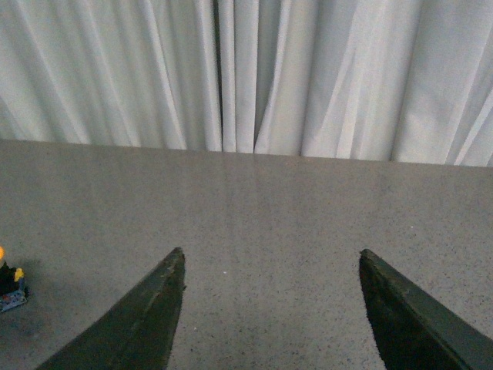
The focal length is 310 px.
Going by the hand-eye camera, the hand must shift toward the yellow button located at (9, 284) down.
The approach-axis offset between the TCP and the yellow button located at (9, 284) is 0.169 meters.
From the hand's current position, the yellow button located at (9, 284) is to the left.
